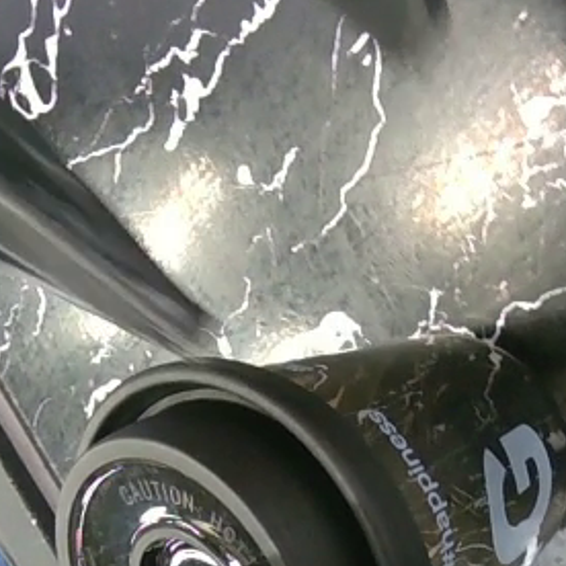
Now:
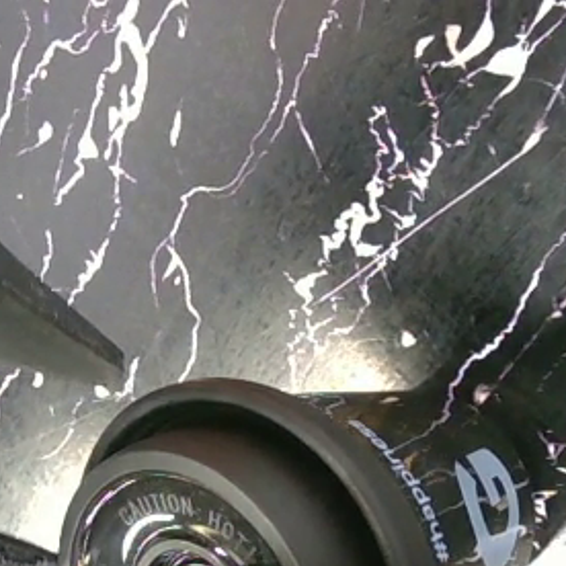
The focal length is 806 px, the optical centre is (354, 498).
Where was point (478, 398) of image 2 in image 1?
out of view
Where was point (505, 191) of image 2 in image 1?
out of view
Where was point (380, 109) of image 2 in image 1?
out of view
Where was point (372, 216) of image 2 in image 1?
out of view
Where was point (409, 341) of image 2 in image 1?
out of view
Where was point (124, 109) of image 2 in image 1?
out of view
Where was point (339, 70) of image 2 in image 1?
out of view
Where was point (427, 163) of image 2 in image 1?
out of view
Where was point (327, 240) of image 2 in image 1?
out of view
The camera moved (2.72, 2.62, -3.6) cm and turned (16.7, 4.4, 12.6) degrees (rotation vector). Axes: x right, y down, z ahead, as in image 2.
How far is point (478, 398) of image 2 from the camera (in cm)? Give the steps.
Same point in image 1: out of view, so can't triangulate
Depth ≈ 22.4 cm
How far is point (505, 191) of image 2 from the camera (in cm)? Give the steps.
Same point in image 1: out of view, so can't triangulate
Depth ≈ 20.6 cm
